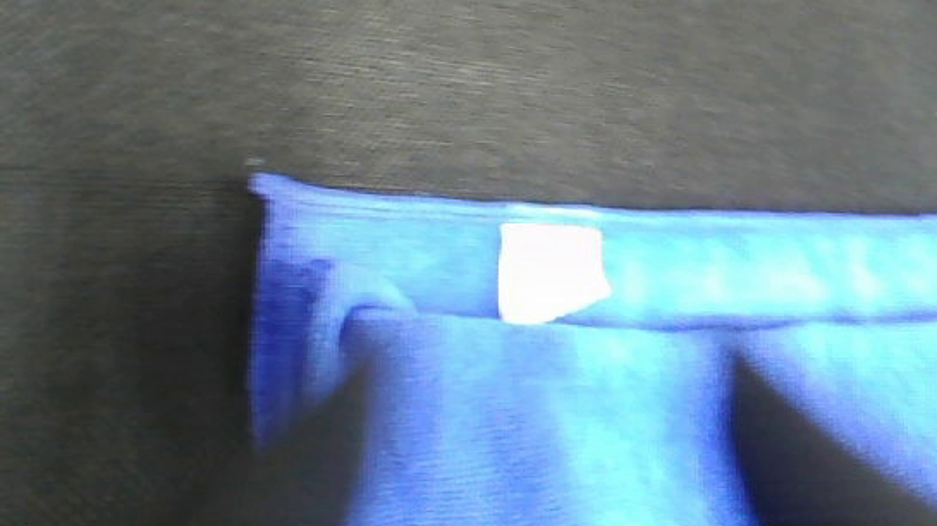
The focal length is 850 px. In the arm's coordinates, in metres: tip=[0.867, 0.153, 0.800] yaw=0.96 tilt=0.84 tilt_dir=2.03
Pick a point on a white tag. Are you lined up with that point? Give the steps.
White tag: at (551, 270)
Going straight down, the gripper lands at: (390, 402)
Gap right in the picture ≈ 0.039 m
Gap up in the picture ≈ 0.032 m
Picture right, in the arm's axes = (cos(yaw), sin(yaw)) = (cos(0.96), sin(0.96)) = (0.574, 0.819)
Picture up, in the arm's axes = (-sin(yaw), cos(yaw)) = (-0.819, 0.574)
Move = gap right · picture right + gap up · picture up = 0.039 · (0.574, 0.819) + 0.032 · (-0.819, 0.574) = (-0.004, 0.050) m
Goal = tip + move = (0.867, 0.153) + (-0.004, 0.050) = (0.863, 0.203) m
Distance to move = √((-0.004)² + 0.050²) = 0.050 m
Lined up (within 0.02 m)? 0.050 ≥ 0.02, so no
